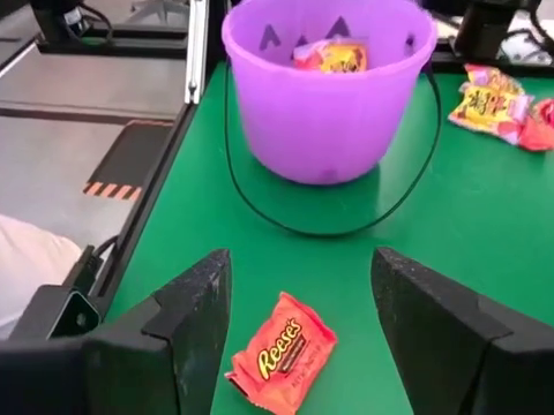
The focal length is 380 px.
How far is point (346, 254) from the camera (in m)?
0.32
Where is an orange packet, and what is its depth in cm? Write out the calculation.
Location: (277, 367)
Edges: (254, 337), (315, 378)
Size in pixels = sqrt((315 - 254)**2 + (378 - 337)**2) = 73 px
Actual size ~ 4.8 cm
Depth = focal length * actual size / size in pixels = 380 * 4.8 / 73 = 25.0 cm
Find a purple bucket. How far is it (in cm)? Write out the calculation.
Location: (320, 117)
Edges: (237, 92), (411, 92)
Size in pixels = 411 - 237 = 174 px
Actual size ~ 14.0 cm
Depth = focal length * actual size / size in pixels = 380 * 14.0 / 174 = 30.6 cm
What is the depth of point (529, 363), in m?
0.05
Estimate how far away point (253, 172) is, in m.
0.39
